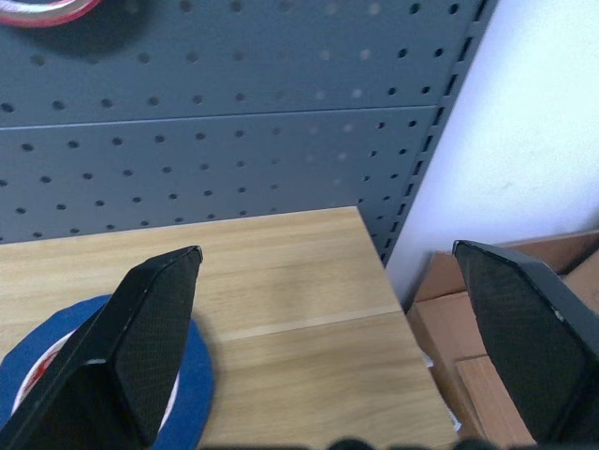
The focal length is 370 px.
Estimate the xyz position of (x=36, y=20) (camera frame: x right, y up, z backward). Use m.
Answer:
(-0.106, 0.084, -0.149)

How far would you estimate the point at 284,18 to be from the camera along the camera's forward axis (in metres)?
0.187

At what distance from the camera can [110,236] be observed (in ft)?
0.879

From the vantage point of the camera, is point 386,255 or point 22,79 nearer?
point 22,79

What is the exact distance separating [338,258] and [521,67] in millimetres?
198

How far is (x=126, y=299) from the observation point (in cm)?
7.0

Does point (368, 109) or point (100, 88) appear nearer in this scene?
point (100, 88)

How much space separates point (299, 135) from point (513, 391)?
0.643 ft

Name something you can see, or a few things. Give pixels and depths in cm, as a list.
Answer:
- blue tape [197, 376]: 20.2 cm

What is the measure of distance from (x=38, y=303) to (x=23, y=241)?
0.054 m

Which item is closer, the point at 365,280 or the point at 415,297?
the point at 365,280

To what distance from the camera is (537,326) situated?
7.0 cm

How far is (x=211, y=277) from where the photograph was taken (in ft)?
0.833

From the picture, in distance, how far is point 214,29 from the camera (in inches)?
7.20

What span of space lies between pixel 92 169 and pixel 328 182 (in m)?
0.162

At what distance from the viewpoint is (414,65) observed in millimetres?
224

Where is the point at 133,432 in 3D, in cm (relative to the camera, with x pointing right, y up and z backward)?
(-2.9, -3.7, -6.6)

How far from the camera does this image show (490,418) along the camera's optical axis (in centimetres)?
46.7
